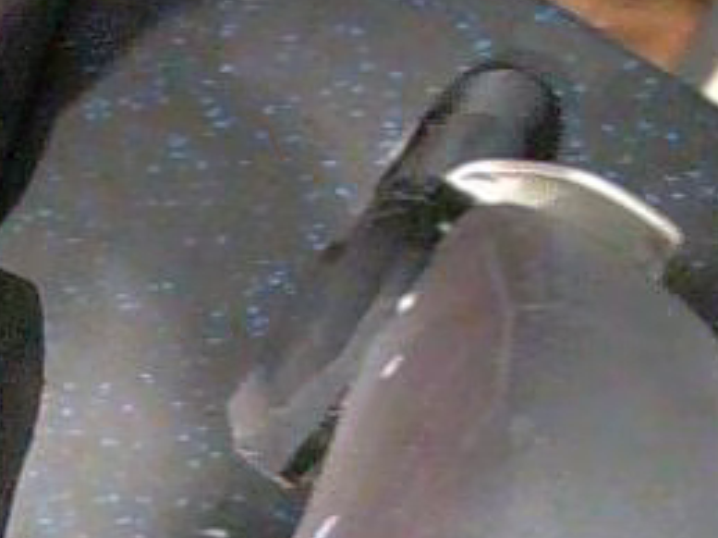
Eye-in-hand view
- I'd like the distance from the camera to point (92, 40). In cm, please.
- 61.4 centimetres
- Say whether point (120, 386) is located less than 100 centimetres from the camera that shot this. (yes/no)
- yes
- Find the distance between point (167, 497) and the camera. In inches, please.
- 26.5 inches
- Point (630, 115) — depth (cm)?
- 59.6 centimetres
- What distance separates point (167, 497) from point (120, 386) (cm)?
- 7.3 centimetres
